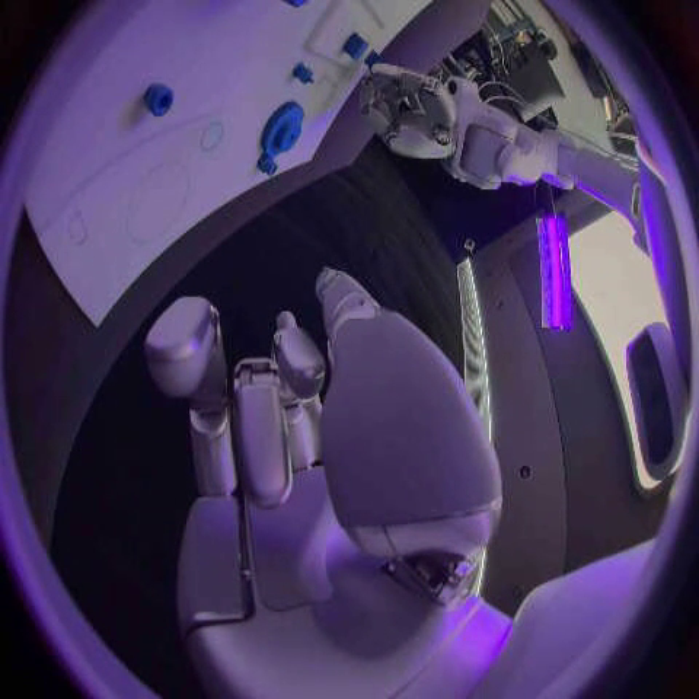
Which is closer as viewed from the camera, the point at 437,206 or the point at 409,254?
the point at 409,254

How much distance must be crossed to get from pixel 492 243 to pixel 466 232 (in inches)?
15.42

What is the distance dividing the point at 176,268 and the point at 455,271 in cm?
268.4

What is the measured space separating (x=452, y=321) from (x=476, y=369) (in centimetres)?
44.3

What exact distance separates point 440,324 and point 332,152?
143.8 cm

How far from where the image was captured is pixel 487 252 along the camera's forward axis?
2.02m

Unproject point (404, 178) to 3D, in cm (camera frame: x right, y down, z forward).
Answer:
(75.1, -172.9, 205.1)

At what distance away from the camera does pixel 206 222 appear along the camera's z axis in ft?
0.64

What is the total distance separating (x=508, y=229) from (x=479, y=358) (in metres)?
1.74

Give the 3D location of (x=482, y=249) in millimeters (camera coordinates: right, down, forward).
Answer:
(1826, -1058, 2089)

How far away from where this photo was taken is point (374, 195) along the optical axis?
1414 mm

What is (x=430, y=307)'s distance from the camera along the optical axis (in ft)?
4.88

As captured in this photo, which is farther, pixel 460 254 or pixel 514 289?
pixel 460 254

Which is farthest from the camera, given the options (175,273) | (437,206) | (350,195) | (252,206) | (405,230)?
(437,206)

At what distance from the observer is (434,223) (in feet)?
7.02

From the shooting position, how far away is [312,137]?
25.1 centimetres

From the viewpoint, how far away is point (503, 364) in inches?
52.29

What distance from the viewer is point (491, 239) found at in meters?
2.02

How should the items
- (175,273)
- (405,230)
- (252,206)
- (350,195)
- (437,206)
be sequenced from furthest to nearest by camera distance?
(437,206) > (405,230) > (350,195) > (252,206) > (175,273)

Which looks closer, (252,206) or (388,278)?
(252,206)

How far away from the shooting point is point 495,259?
1865 mm

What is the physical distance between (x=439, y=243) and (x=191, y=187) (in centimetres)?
249.5

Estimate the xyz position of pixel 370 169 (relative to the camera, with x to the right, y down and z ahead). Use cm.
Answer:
(24.2, -133.6, 152.0)
